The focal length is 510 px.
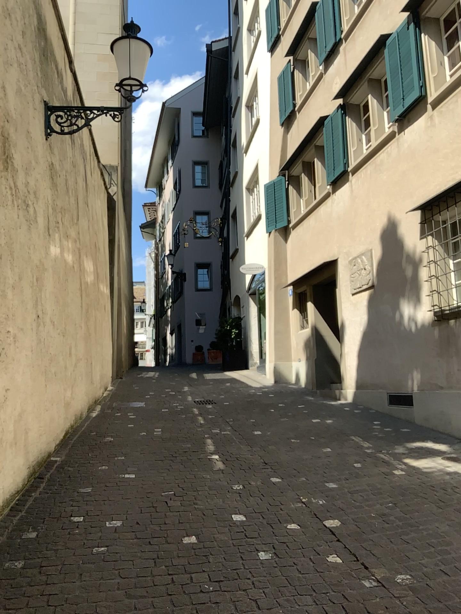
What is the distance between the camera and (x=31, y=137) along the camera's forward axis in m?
4.69

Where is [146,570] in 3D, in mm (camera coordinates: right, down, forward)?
(-482, 1508, 2918)

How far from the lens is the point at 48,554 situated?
310cm

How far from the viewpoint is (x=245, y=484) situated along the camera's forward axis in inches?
174

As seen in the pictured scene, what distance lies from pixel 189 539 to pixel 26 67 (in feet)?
14.2

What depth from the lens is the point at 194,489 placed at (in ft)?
14.0

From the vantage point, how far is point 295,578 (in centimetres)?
288

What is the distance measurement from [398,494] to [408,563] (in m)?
1.15

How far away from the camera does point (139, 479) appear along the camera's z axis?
4.47 m

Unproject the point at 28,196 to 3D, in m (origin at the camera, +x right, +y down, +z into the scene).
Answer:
(-1.78, -0.95, 4.52)

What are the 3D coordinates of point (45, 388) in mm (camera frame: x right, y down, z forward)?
(-1697, 762, 4699)

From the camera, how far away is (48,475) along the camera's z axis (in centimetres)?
448

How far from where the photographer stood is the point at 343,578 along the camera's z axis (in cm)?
289

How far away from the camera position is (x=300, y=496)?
4.14m

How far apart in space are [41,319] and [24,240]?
75 cm
